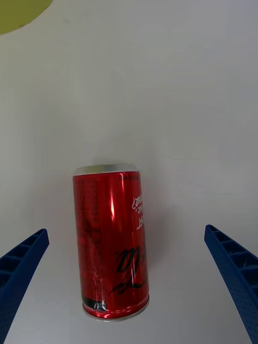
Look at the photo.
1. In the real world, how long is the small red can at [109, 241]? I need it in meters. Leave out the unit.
0.104
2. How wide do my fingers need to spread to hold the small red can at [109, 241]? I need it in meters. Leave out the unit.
0.050
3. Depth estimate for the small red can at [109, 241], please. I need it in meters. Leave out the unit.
0.142
